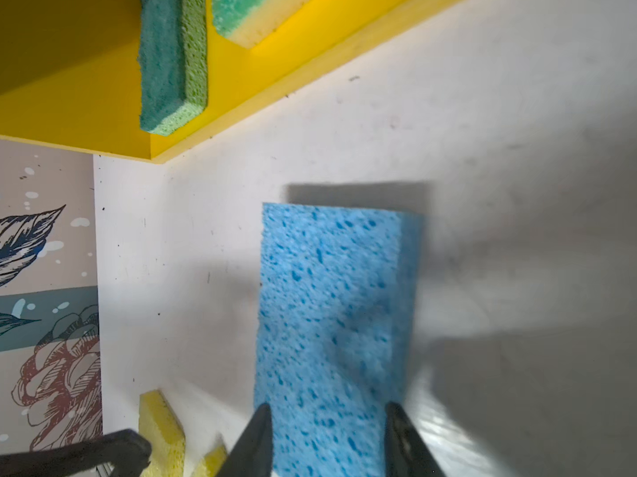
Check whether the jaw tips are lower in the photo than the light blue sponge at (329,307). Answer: yes
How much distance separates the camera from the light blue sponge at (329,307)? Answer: about 4.5 inches
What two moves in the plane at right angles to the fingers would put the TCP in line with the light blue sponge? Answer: 0.0 inches left, then 0.7 inches up
